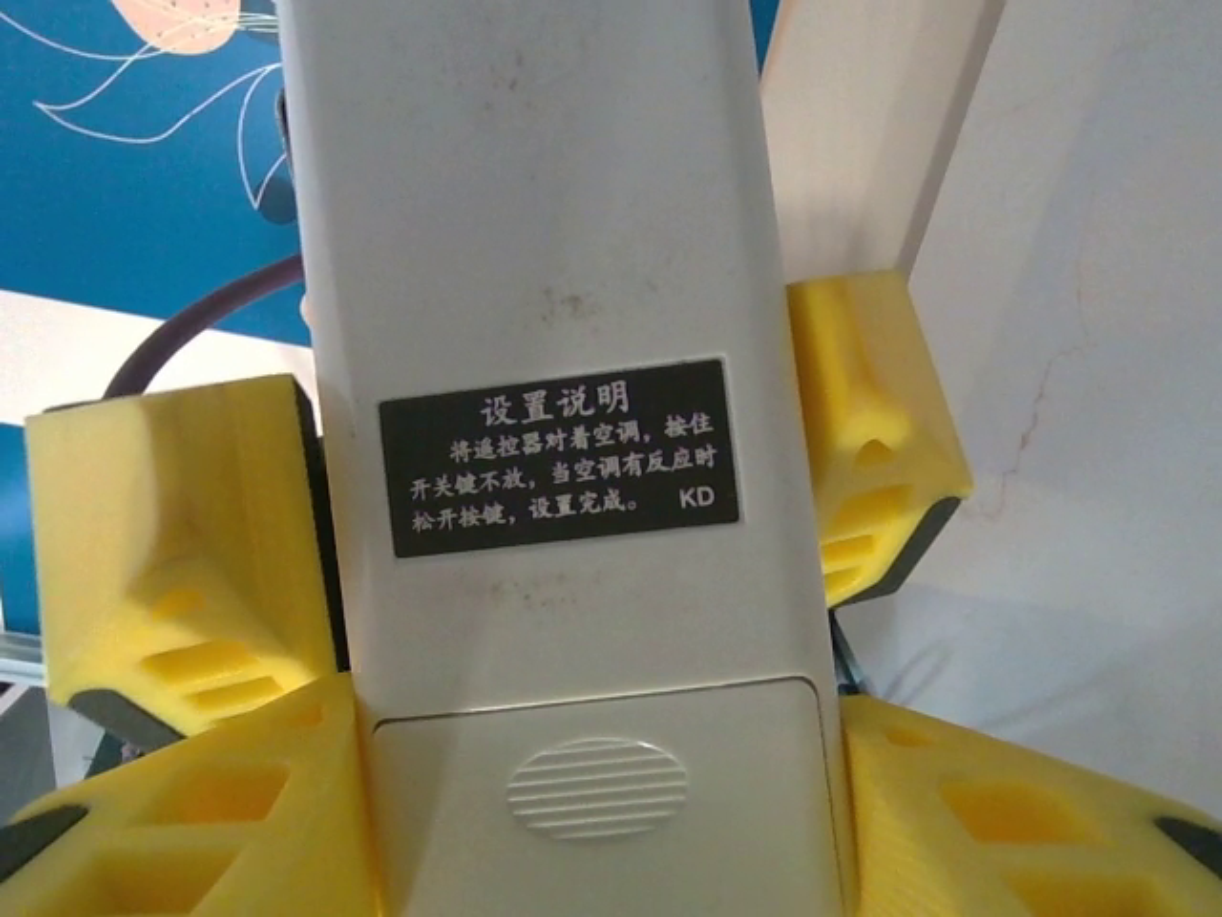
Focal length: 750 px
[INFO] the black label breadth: 1.7 cm
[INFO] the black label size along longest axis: 3.6 cm
